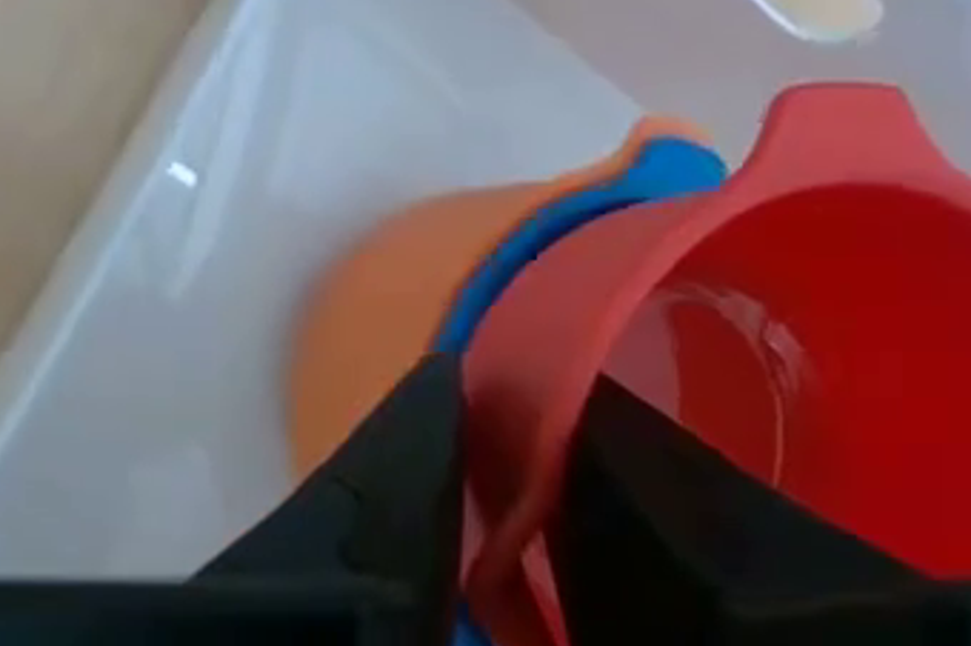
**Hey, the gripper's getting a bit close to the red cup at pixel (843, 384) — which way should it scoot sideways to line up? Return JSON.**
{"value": "right"}

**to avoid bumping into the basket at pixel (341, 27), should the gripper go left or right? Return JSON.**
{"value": "right"}

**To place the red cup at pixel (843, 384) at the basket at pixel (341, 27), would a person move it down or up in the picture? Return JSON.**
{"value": "up"}

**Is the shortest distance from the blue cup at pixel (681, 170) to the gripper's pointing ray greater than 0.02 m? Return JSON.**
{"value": true}

